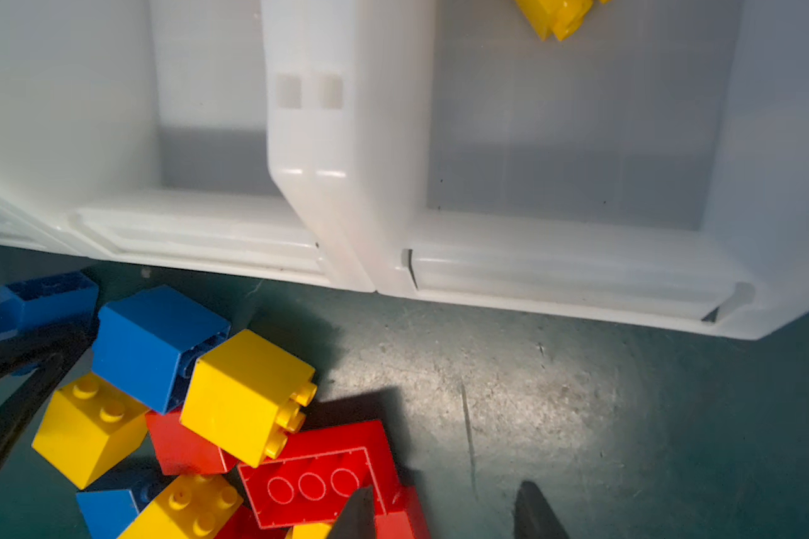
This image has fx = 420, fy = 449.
**Question:** The yellow brick at (x=250, y=384) is where the yellow lego at (x=95, y=426) has to end up. Which way does it move, left or right?
**Answer:** right

**Question:** In this wrist camera shot, should the blue lego at (x=158, y=329) be moved to the right or to the left to line up with the gripper?
**Answer:** right

**Question:** Which way in the image, up or down, should the robot move the yellow lego at (x=95, y=426) to put it at the blue lego at (x=158, y=329)?
**Answer:** up

